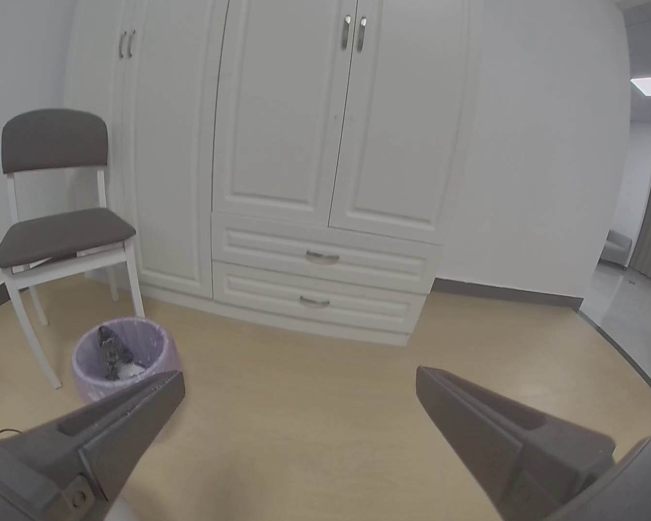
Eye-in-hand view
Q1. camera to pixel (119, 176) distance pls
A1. It's 74.7 cm away.

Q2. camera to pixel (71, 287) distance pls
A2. It's 86.3 cm away.

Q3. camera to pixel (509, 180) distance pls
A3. It's 121.9 cm away.

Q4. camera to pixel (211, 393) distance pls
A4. It's 65.0 cm away.

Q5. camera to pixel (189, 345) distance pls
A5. It's 79.9 cm away.

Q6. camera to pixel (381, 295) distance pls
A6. It's 89.7 cm away.

